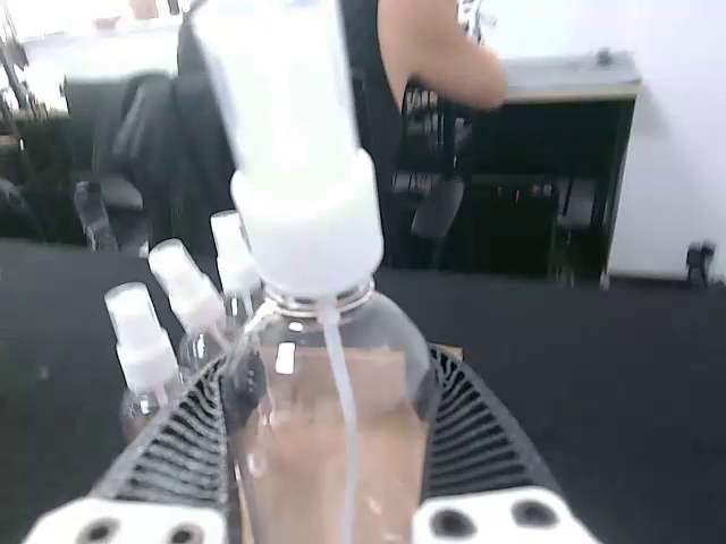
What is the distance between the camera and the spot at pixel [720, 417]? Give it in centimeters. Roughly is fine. 29 cm
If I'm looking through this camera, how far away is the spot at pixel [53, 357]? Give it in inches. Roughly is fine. 18 in
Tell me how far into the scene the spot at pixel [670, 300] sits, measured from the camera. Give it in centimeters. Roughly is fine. 39 cm
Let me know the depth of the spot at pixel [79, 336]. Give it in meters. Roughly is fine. 0.48 m
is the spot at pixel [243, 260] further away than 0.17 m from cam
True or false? True
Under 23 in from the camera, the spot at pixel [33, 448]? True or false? True
